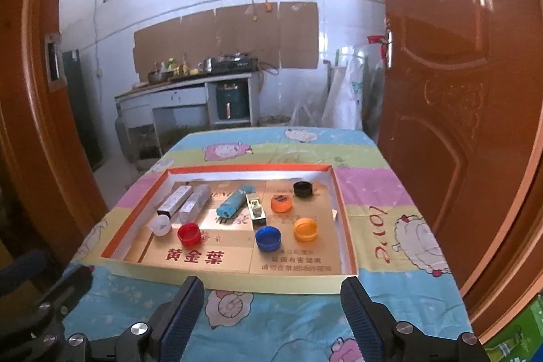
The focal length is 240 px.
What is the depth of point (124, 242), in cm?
28.2
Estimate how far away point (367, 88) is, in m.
1.403
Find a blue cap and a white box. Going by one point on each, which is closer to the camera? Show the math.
Blue cap: at (268, 238), depth ~ 28.2 cm
White box: at (174, 200), depth ~ 35.1 cm
Compare the depths: 28.2 < 35.1
Closer to the camera: blue cap
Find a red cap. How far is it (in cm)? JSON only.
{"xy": [189, 233], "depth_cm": 29.6}
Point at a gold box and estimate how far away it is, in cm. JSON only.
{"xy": [256, 211], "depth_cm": 30.7}
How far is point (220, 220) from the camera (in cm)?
32.1
